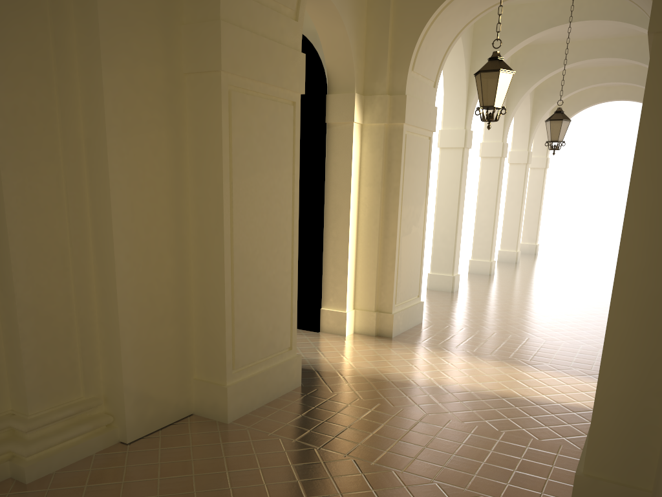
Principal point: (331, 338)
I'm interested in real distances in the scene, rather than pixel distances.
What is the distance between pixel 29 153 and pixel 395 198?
19.9ft

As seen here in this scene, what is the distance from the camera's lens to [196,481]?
5.00 meters

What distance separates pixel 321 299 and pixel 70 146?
5677 millimetres

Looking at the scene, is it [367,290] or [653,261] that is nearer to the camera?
[653,261]

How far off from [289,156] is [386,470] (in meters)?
3.70

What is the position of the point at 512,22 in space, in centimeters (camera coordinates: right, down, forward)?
(408, -711, 1275)

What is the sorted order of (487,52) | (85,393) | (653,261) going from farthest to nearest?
(487,52) → (85,393) → (653,261)

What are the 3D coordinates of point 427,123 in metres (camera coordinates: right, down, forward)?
(1.68, -3.78, 9.92)

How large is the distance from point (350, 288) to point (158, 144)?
16.6 feet

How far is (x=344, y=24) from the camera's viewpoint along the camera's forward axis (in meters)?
8.44

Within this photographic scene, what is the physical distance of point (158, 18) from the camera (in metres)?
5.18

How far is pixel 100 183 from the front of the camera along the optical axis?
5057 mm

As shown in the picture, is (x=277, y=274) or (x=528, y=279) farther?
(x=528, y=279)

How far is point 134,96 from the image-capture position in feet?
16.7

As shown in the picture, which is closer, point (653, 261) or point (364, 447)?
point (653, 261)

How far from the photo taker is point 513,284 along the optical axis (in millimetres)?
16290

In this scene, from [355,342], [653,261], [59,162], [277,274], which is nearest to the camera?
[653,261]

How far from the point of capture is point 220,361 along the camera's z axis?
6142mm

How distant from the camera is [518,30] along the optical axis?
12718mm

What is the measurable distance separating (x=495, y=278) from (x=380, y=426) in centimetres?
1218

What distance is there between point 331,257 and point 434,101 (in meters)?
3.40

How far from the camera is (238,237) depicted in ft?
19.5

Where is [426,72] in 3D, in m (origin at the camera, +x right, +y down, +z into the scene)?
(1.60, -4.48, 9.52)
